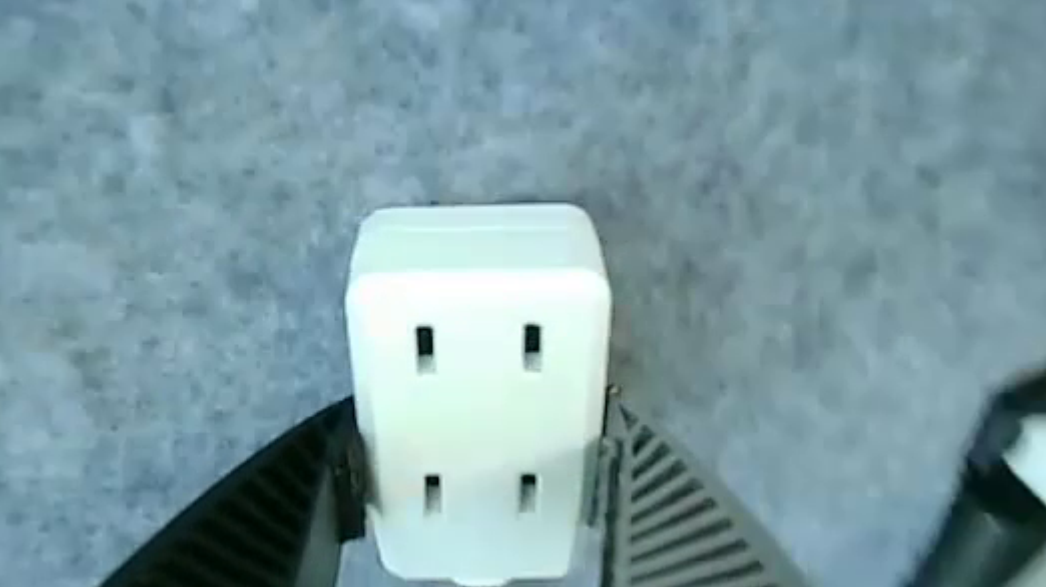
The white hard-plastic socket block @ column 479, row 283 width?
About 3.1 centimeters, judging by the image.
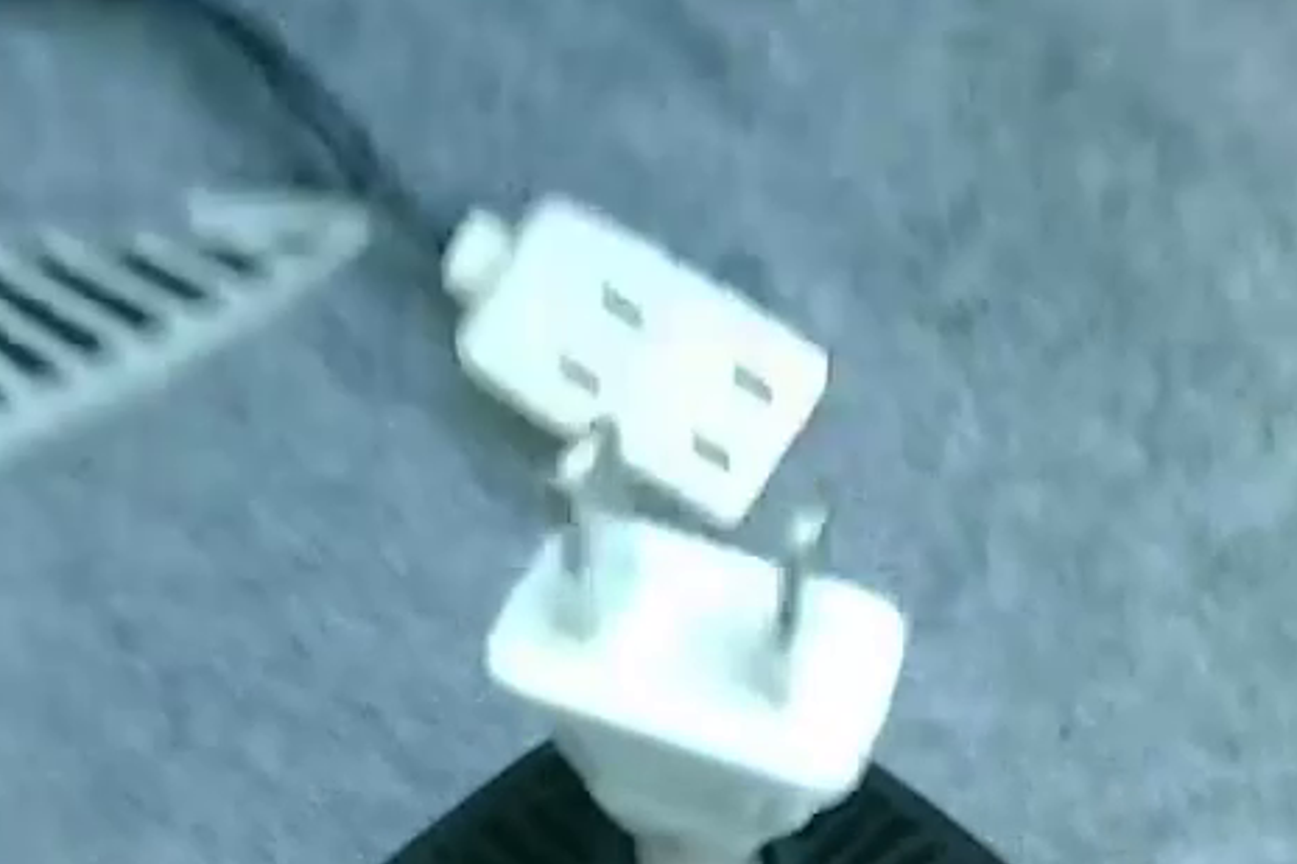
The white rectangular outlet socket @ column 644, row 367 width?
About 3.1 centimeters, judging by the image.
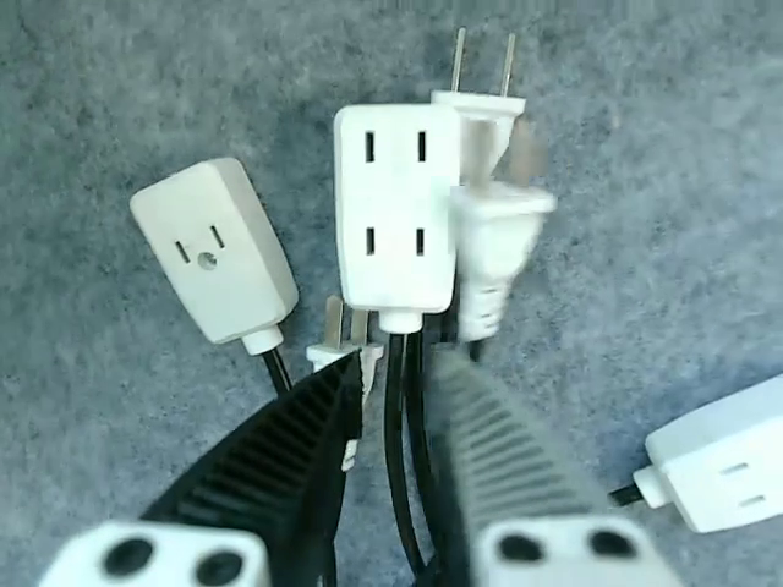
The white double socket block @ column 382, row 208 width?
About 2.8 centimeters, judging by the image.
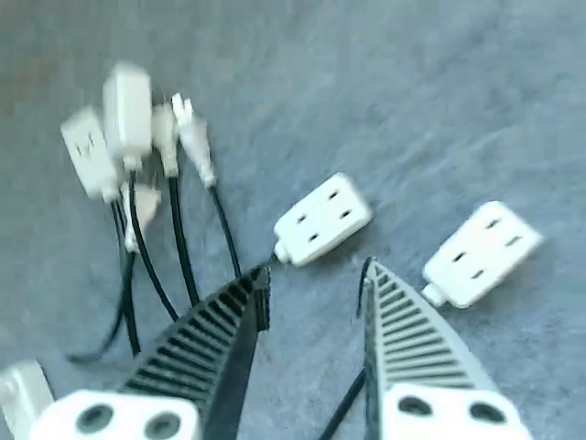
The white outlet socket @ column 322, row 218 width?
About 3.2 centimeters, judging by the image.
